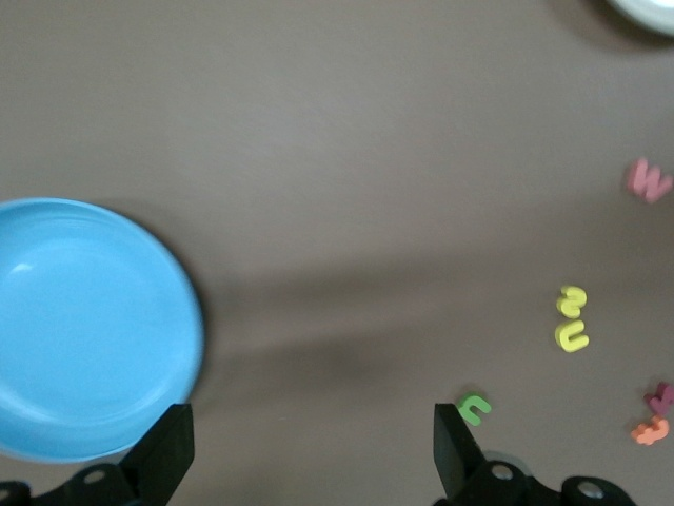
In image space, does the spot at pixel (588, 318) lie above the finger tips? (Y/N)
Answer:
Y.
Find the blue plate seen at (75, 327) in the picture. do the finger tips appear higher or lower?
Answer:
The finger tips are lower in the picture.
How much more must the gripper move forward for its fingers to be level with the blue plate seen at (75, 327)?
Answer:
147 millimeters along the approach axis.
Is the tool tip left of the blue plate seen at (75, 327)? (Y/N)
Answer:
N.
